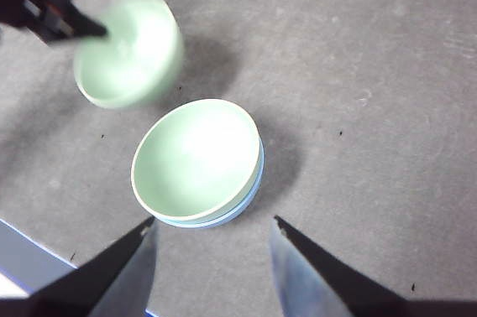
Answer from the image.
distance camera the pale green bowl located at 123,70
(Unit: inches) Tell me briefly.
Measured from the camera, the pale green bowl located at 123,70 is 19.2 in away.
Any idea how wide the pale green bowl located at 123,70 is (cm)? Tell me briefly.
The pale green bowl located at 123,70 is approximately 13.9 cm in width.
